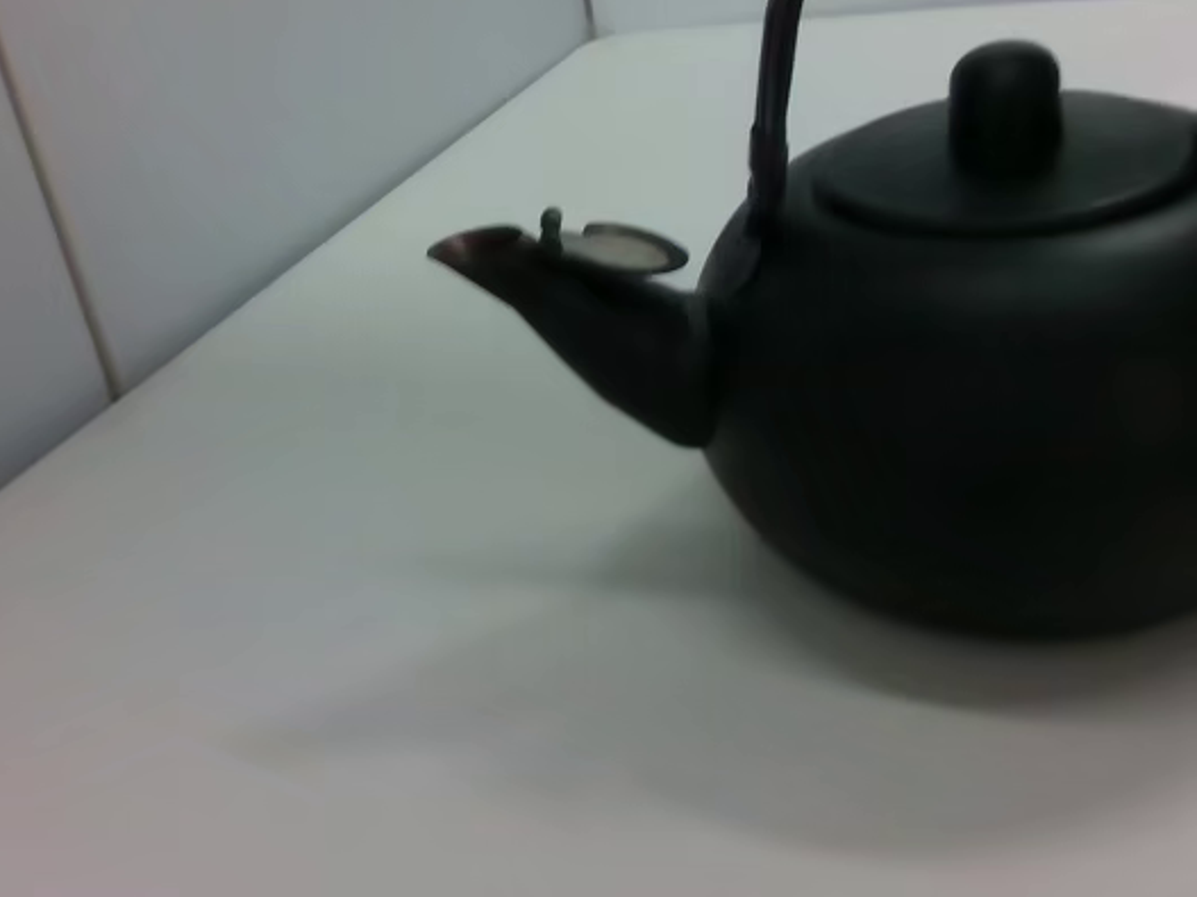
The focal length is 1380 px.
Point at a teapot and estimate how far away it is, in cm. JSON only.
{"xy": [971, 423], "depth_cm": 24.8}
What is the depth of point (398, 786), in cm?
27.9
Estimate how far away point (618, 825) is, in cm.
25.8
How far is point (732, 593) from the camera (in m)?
0.312
